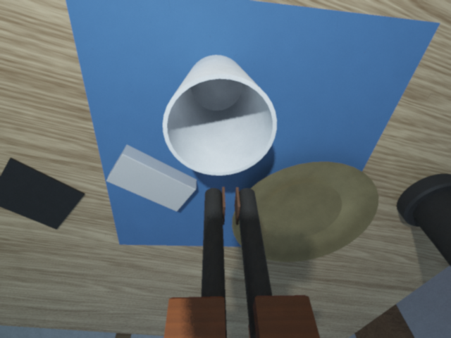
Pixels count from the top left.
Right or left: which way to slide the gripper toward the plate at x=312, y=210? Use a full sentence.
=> From the hand's current position, the plate is to the right.
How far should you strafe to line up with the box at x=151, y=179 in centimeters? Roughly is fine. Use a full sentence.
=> Seen from the wrist camera, the box at x=151, y=179 is offset from the fingertips by 9 cm to the left.
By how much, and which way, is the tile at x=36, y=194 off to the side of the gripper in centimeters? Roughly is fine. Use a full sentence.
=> Seen from the wrist camera, the tile at x=36, y=194 is offset from the fingertips by 25 cm to the left.
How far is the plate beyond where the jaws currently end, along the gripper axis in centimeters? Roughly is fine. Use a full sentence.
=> Only counting the approach direction, the plate is forward of the fingertip plane by 15 cm.
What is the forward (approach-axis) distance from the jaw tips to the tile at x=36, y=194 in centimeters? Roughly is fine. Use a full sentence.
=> Looking down the gripper's axis, the fingertips are behind the tile at x=36, y=194 by 15 cm.
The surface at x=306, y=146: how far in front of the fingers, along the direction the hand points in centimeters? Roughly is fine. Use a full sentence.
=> In the pointing direction, the distance still to close between the jaws and the surface at x=306, y=146 is 16 cm.
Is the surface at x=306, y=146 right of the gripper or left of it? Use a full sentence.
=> With respect to the fingers, the surface at x=306, y=146 is located on the right.
